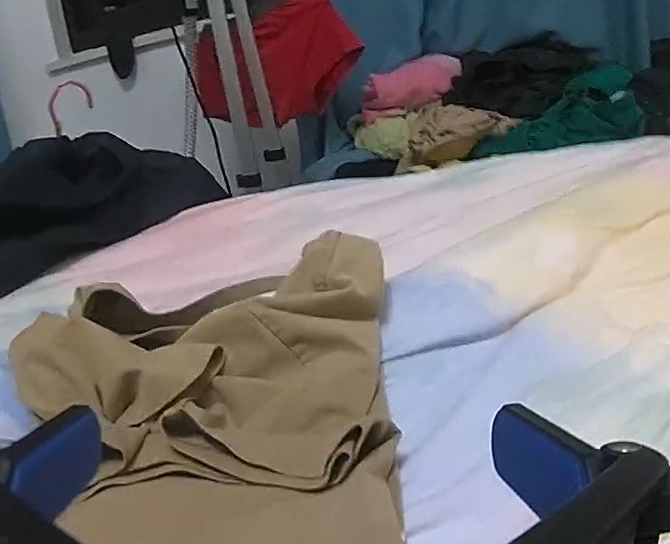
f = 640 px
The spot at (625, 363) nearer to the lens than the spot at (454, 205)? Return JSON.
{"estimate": true}
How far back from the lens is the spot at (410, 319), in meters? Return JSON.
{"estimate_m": 0.45}
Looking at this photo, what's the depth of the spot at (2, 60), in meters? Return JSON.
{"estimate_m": 1.77}
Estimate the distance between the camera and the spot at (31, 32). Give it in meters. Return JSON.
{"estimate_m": 1.74}
